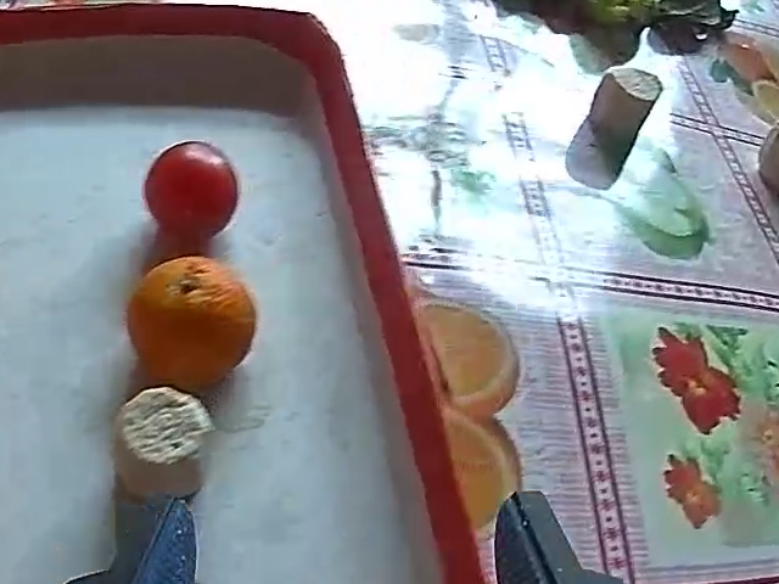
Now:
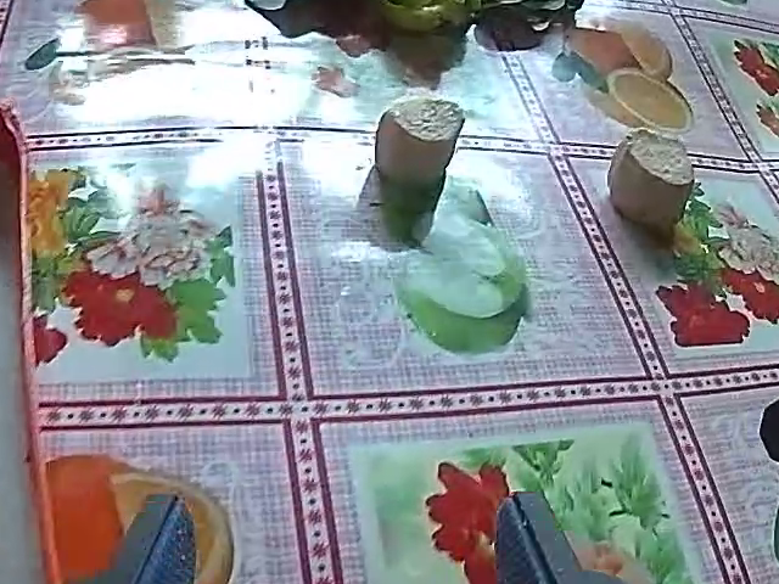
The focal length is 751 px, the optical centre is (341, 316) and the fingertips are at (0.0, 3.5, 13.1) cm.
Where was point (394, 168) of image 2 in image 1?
[606, 120]
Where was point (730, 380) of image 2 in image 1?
out of view
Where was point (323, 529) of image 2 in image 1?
[582, 357]
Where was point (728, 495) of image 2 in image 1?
out of view
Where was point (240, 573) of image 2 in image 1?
[525, 379]
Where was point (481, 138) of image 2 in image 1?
[663, 112]
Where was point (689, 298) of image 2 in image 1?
out of view
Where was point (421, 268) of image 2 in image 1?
[632, 194]
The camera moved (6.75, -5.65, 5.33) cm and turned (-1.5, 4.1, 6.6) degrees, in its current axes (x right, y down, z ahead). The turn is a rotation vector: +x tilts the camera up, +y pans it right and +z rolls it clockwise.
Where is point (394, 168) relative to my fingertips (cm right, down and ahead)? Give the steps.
In image 1: (606, 120)
Lens distortion: too large to triangulate
Depth by eye ≈ 27.2 cm
Right of the camera = (x - centre x) × depth / focal length = (394 - 341) × 27.2 / 751 = 1.9 cm
Down from the camera = (y - centre y) × depth / focal length = (168 - 316) × 27.2 / 751 = -5.4 cm
From the fingertips = (right, down, depth) - fingertips = (1.9, -5.4, 27.2) - (0.0, 3.5, 13.1) = (1.9, -8.9, 14.1) cm
Would closing now pinch that exact spot? no
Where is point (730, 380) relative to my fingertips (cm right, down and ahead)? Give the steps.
In image 1: out of view, so can't triangulate
Depth by eye ≈ 24.4 cm
Right of the camera ≈ 14.0 cm
Down from the camera ≈ 2.3 cm
From the fingertips = (right, down, depth) - fingertips = (14.0, 2.3, 24.4) - (0.0, 3.5, 13.1) = (14.0, -1.2, 11.3) cm
Would closing now pinch that exact spot? no
